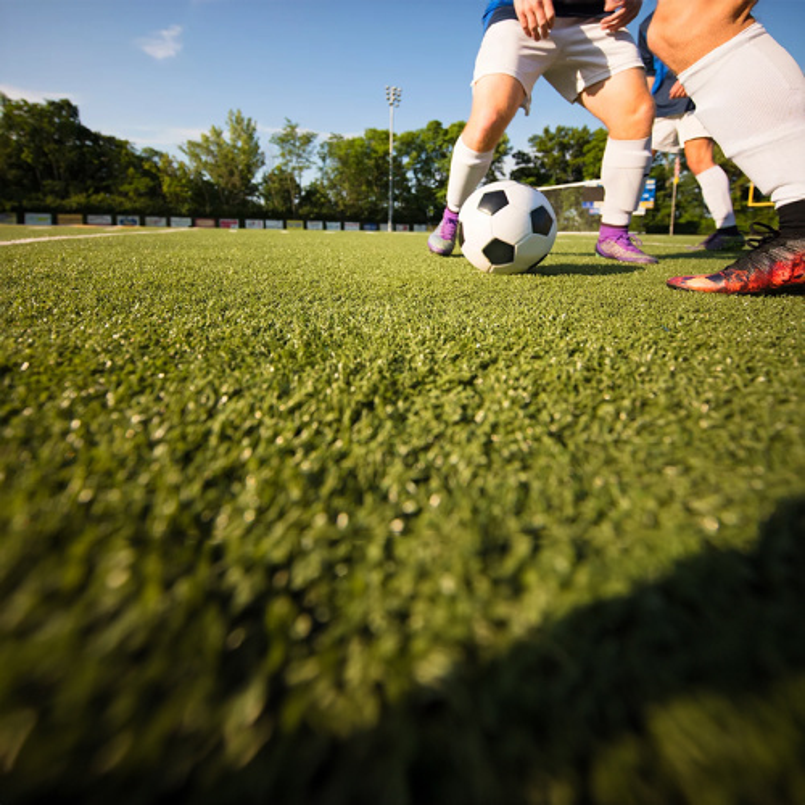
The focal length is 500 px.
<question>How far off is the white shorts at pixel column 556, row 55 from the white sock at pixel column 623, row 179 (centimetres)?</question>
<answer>about 37.5 cm</answer>
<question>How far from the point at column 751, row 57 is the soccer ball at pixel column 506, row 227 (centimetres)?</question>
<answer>about 50.8 cm</answer>
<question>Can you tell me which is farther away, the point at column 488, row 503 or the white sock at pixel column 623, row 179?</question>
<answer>the white sock at pixel column 623, row 179</answer>
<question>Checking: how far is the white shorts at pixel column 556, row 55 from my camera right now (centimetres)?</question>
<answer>about 134.9 cm</answer>
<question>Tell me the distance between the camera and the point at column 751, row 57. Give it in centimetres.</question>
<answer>about 86.7 cm</answer>
